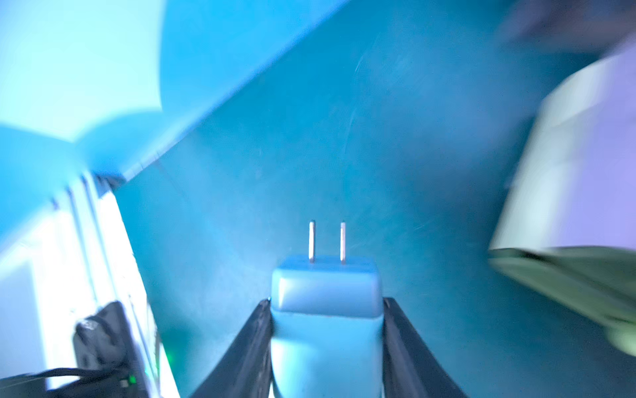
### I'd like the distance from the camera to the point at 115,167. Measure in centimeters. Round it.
40 centimeters

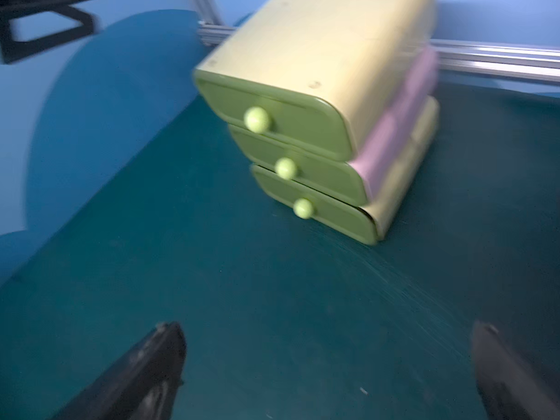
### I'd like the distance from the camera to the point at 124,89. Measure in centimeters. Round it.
68 centimeters

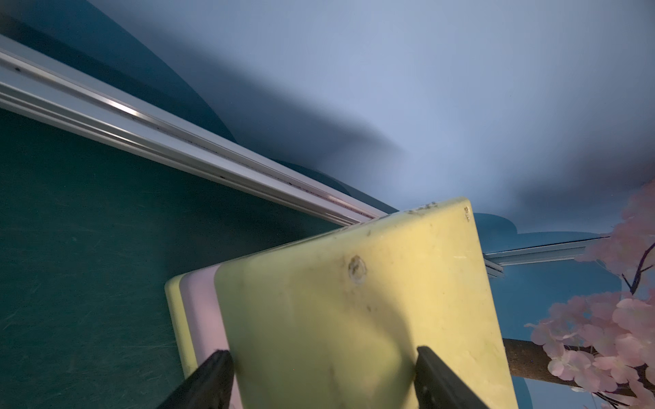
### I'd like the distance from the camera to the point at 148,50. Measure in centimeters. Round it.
18 centimeters

